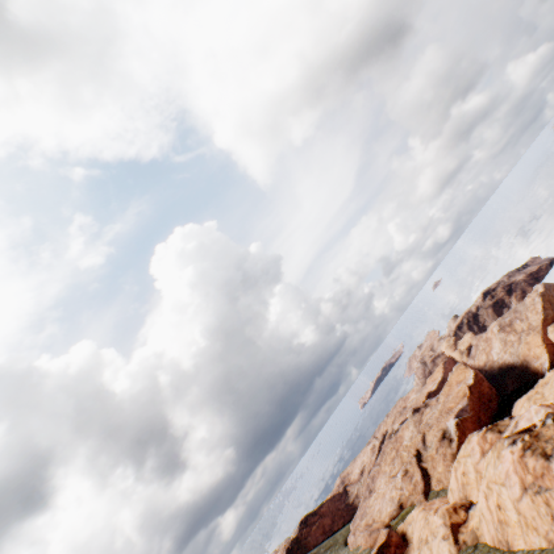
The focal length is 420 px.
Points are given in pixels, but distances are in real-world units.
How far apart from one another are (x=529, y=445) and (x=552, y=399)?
855 inches

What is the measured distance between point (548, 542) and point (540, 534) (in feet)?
2.93

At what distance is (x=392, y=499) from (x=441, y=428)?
48.8 ft

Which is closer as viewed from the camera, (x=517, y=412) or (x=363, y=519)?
(x=517, y=412)

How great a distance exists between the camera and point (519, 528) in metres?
34.0

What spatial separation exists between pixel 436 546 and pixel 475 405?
32456 mm

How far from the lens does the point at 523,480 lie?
3375 cm

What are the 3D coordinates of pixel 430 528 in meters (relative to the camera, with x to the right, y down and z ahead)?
(17.08, 27.10, 47.38)

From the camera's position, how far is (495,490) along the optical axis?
119 ft

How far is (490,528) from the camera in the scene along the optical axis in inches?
1478

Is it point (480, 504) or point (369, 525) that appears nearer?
point (480, 504)

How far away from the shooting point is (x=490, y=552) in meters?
36.8

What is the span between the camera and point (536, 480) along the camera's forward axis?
108 ft

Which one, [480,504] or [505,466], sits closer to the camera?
[505,466]

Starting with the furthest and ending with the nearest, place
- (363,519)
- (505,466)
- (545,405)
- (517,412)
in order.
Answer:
(363,519) → (517,412) → (545,405) → (505,466)

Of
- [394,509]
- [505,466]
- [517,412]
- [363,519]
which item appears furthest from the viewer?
[363,519]

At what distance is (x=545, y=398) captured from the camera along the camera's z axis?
5429 cm

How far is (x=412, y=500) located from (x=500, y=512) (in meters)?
35.2

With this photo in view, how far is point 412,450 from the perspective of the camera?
252ft

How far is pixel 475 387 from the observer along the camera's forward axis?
75.1 metres

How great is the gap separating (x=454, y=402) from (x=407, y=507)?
65.7 ft

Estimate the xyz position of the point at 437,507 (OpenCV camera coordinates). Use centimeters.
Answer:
(1973, 2753, 5228)

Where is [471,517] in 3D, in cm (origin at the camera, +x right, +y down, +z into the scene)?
(1990, 2403, 4349)
